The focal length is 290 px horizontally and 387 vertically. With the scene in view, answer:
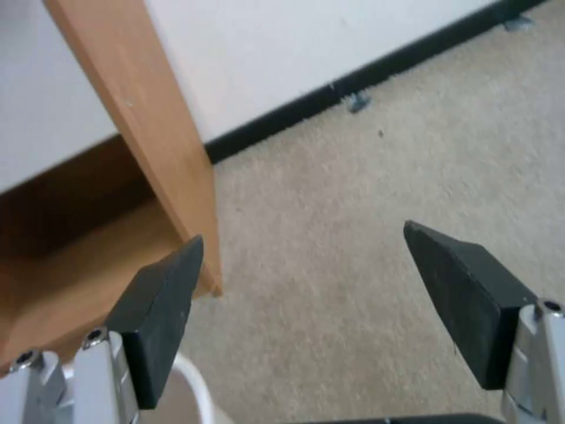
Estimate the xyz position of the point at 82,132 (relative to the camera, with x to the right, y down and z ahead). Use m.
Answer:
(-0.253, -0.076, 0.353)

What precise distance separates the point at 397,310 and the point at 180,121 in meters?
0.503

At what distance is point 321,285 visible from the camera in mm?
493

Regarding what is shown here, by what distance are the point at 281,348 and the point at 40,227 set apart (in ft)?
2.079

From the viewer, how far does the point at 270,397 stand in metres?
0.412

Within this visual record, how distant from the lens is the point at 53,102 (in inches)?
12.89

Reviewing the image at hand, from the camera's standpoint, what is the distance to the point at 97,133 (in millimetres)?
359

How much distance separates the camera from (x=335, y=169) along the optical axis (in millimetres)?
642

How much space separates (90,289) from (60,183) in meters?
0.281

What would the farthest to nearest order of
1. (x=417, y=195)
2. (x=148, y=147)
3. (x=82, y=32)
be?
(x=417, y=195), (x=148, y=147), (x=82, y=32)

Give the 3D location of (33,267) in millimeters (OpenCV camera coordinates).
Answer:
(-553, 89, 617)

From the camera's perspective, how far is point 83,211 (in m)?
0.689

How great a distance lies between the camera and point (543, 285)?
0.408 m

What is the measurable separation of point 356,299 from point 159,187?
33.2 cm

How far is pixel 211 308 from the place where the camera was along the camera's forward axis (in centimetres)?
52.1

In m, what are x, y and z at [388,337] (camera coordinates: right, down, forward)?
(0.153, 0.136, 0.419)

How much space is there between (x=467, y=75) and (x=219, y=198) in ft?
2.157

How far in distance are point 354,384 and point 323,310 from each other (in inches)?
3.86

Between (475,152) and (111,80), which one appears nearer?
(111,80)

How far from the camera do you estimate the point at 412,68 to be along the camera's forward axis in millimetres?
785

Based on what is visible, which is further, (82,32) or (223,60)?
(223,60)

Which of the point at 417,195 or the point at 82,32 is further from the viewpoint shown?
the point at 417,195

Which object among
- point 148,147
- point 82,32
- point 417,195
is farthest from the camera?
point 417,195
